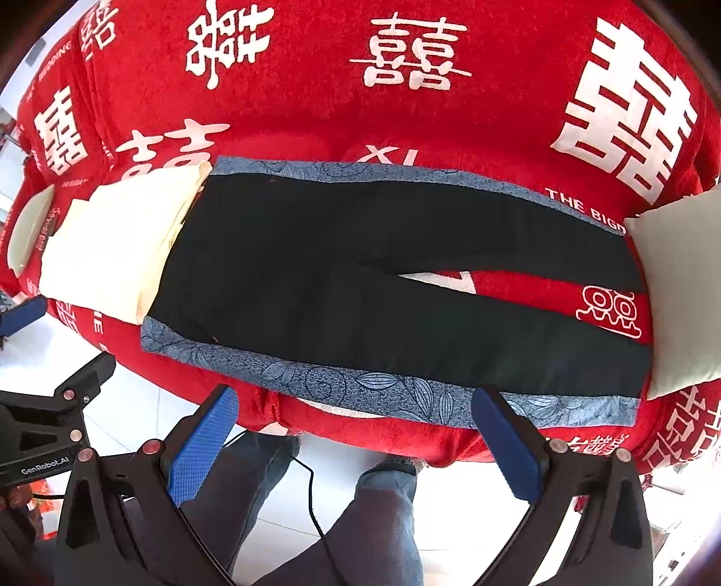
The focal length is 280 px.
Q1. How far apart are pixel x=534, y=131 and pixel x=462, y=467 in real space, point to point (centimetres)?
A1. 92.8 centimeters

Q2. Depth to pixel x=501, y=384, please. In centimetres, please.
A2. 29.4 centimeters

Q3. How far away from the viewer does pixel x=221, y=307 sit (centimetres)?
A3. 34.3 centimeters

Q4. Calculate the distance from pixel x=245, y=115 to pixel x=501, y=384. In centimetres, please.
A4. 62.9 centimeters

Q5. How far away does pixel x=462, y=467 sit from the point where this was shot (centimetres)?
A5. 75.3 centimeters

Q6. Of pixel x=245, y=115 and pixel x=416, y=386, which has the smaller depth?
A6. Pixel x=416, y=386

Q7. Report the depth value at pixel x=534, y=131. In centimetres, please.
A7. 32.4 centimeters

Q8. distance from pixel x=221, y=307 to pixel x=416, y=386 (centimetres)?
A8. 27.0 centimeters

